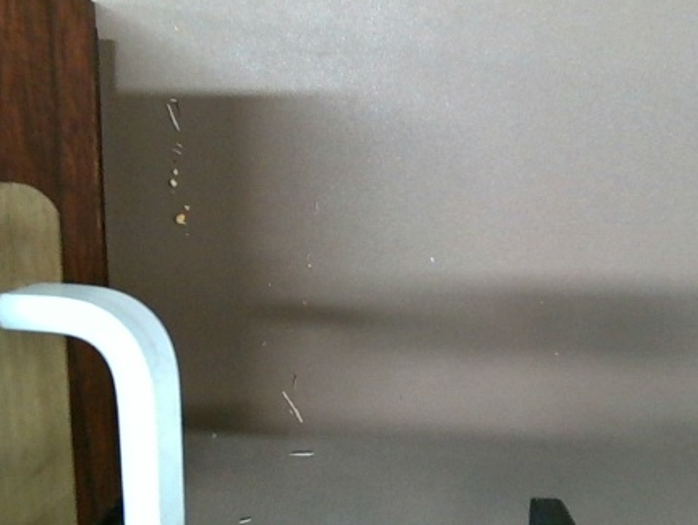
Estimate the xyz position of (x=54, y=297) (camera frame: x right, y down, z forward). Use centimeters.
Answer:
(-5.9, 0.7, 13.0)

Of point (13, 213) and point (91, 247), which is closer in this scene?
point (13, 213)

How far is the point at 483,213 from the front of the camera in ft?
0.884

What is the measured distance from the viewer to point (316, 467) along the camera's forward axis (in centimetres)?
30.1

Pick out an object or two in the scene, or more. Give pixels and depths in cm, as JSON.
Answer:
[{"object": "white bar handle", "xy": [156, 480], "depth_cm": 12.7}]

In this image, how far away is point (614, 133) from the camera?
0.829ft

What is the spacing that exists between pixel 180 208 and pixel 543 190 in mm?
163

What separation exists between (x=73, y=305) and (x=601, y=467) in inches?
9.45

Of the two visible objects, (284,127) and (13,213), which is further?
(284,127)

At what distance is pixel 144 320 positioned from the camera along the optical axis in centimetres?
12.8

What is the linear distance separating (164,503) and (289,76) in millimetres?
196

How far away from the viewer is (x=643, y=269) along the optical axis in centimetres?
25.9

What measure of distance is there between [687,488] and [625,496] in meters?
0.027

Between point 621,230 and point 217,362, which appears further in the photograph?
point 217,362

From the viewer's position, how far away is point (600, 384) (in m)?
0.271

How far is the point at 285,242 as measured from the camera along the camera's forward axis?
11.33 inches

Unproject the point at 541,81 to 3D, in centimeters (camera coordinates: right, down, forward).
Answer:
(8.0, -7.4, 25.5)

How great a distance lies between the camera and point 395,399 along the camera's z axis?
29.0 centimetres
